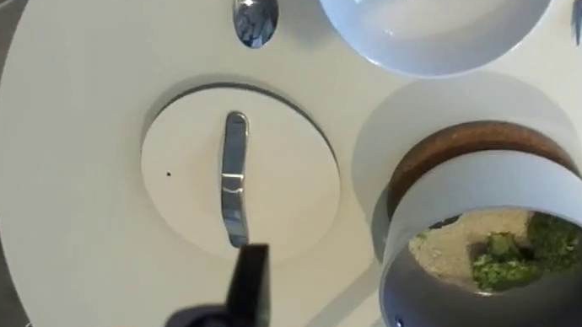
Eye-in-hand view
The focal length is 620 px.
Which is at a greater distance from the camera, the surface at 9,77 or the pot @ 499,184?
the surface at 9,77
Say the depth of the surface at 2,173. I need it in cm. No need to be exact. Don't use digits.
sixty-eight centimetres
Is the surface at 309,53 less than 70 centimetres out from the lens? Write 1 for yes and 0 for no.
1
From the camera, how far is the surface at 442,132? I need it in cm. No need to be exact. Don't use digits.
fifty-six centimetres
